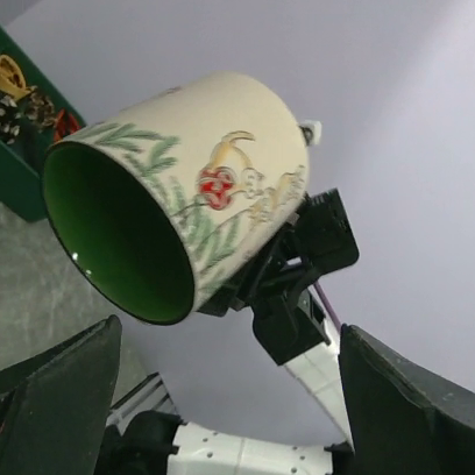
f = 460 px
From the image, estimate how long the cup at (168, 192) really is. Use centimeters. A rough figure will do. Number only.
14

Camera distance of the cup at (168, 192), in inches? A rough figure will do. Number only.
7

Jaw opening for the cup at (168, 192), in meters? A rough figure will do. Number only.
0.09

